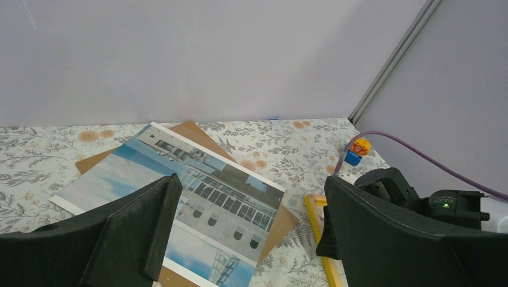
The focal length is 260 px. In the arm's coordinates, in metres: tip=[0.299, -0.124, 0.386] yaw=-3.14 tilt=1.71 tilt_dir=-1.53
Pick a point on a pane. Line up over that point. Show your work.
Pane: at (237, 203)
Spot straight below the gripper: below the image
Gap right in the image ~ 0.065 m
Gap up in the image ~ 0.248 m
Image right, in the arm's axes = (cos(yaw), sin(yaw)) = (cos(-3.14), sin(-3.14)) = (-1.000, -0.002)
Image up, in the arm's axes = (-sin(yaw), cos(yaw)) = (0.002, -1.000)
Move = gap right * image right + gap up * image up = 0.065 * (-1.000, -0.002) + 0.248 * (0.002, -1.000) = (-0.065, -0.248) m
Target = tip + move = (0.299, -0.124) + (-0.065, -0.248) = (0.234, -0.372) m
Distance to move = sqrt((-0.065)**2 + (-0.248)**2) = 0.256 m
Lined up before moving (within 0.02 m)? 0.256 >= 0.02, so no
